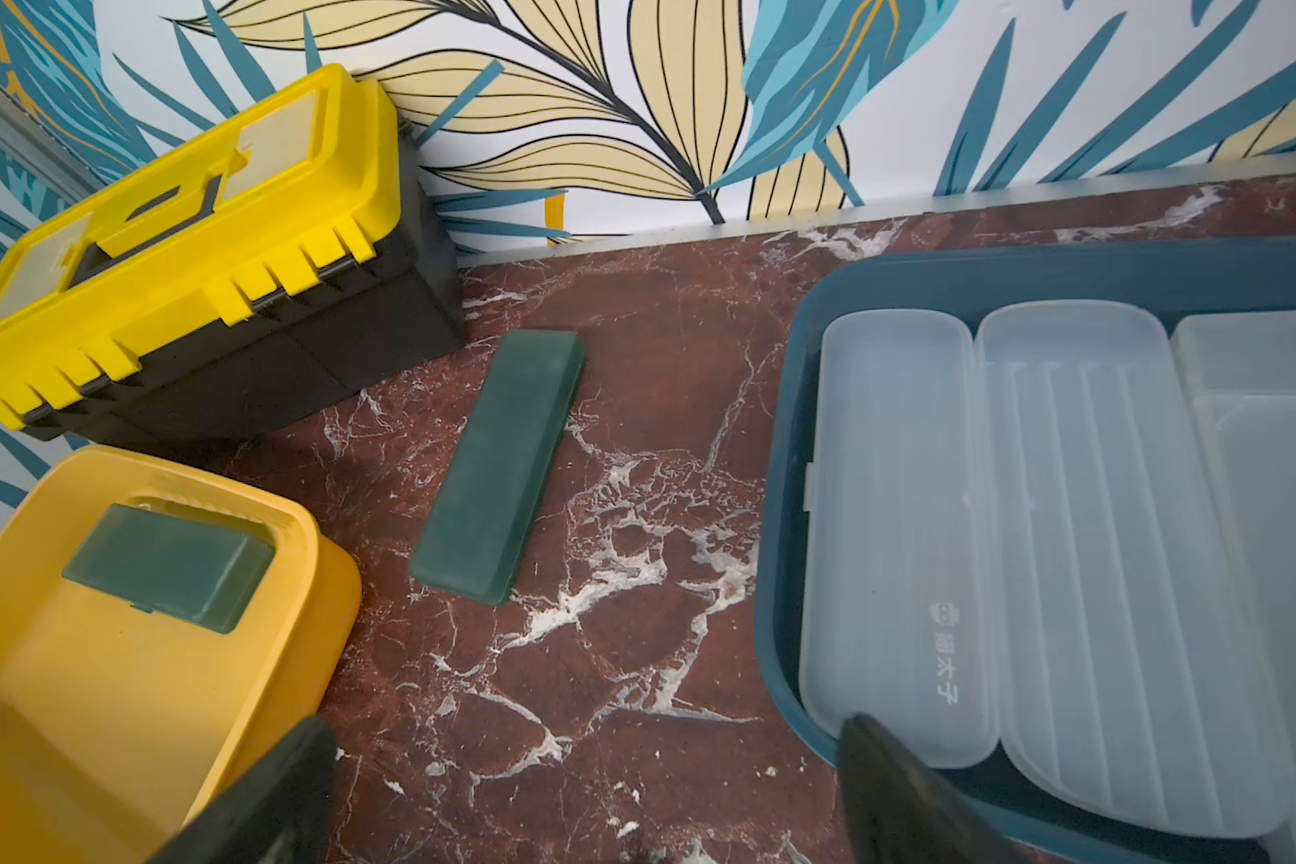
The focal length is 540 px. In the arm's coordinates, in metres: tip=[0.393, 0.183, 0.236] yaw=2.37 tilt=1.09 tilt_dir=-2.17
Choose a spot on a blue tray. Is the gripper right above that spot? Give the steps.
Blue tray: at (1194, 260)
Going straight down, the gripper lands at: (717, 803)
Gap right in the picture ≈ 0.254 m
Gap up in the picture ≈ 0.197 m
Picture right, in the arm's axes = (cos(yaw), sin(yaw)) = (cos(2.37), sin(2.37)) = (-0.717, 0.697)
Picture up, in the arm's axes = (-sin(yaw), cos(yaw)) = (-0.697, -0.717)
Move = gap right * picture right + gap up * picture up = 0.254 * (-0.717, 0.697) + 0.197 * (-0.697, -0.717) = (-0.319, 0.036) m
Goal = tip + move = (0.393, 0.183) + (-0.319, 0.036) = (0.074, 0.219) m
Distance to move = sqrt((-0.319)^2 + 0.036^2) = 0.321 m
Lined up (within 0.02 m)? 0.321 >= 0.02, so no
